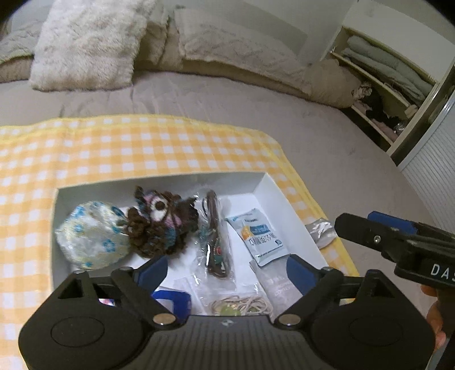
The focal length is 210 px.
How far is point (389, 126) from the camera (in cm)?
98.6
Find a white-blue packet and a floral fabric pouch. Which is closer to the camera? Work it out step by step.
White-blue packet: pixel (262, 236), depth ~ 30.4 cm
Floral fabric pouch: pixel (91, 235), depth ~ 18.2 cm
Depths: 18.2 < 30.4
Answer: floral fabric pouch
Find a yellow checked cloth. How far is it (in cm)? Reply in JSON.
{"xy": [142, 148], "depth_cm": 35.1}
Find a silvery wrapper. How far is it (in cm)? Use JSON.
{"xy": [321, 230], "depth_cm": 35.4}
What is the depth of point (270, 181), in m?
0.343
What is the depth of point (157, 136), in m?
0.382
